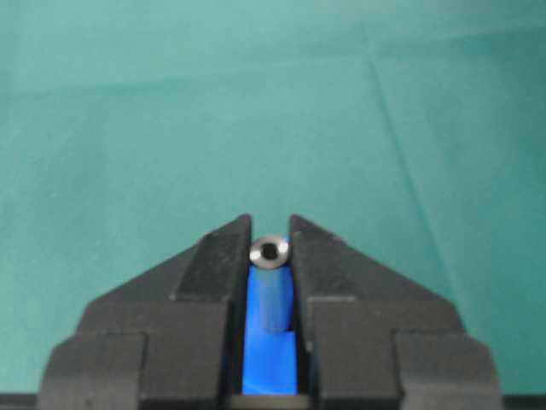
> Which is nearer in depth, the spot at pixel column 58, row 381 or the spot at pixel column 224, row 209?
The spot at pixel column 58, row 381.
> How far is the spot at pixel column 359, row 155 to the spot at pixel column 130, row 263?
131 mm.
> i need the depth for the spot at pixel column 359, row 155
297 mm.
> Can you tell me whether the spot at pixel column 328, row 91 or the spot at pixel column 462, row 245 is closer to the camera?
The spot at pixel column 462, row 245.
